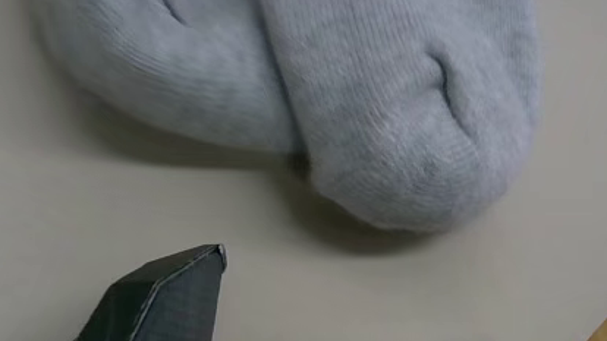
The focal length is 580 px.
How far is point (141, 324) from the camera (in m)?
0.07
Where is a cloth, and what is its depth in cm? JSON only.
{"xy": [330, 10], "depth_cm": 10.4}
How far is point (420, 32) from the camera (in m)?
0.11
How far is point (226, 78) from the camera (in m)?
0.10
